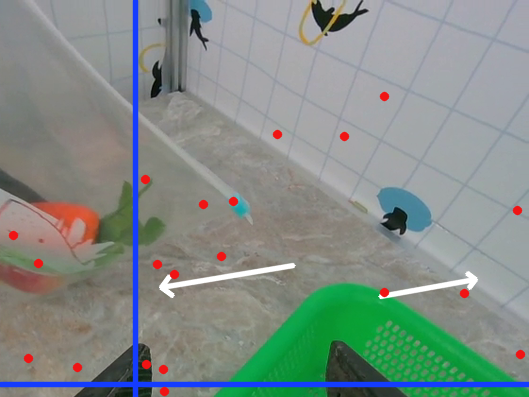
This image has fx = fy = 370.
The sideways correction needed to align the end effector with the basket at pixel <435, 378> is 19.1 cm right.
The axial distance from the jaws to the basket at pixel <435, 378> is 18.3 cm.
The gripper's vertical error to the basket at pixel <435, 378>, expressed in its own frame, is 20.9 cm down.
